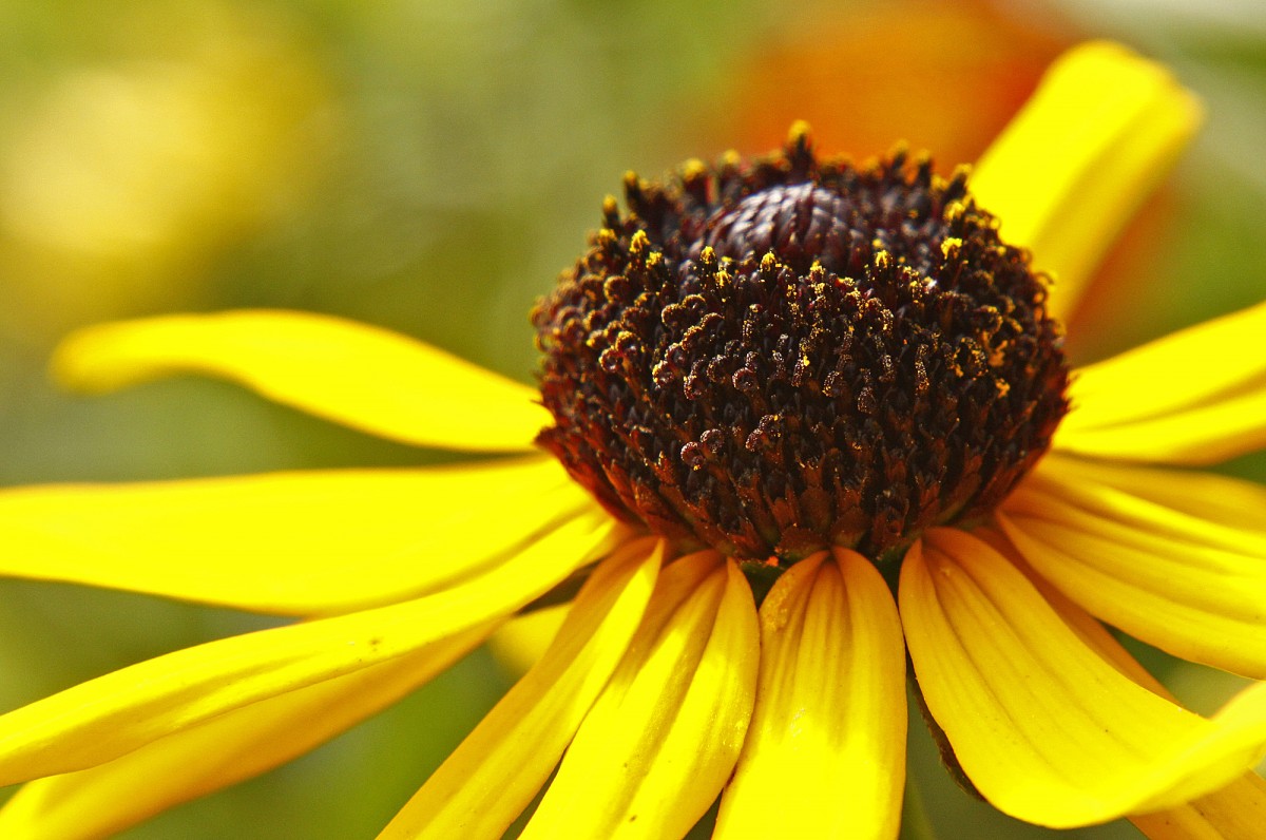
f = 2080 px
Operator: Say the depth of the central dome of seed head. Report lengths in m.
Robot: 0.068 m
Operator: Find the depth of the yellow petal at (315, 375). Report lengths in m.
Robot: 0.084 m
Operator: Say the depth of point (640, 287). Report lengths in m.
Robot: 0.072 m
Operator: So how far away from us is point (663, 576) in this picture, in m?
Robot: 0.069 m
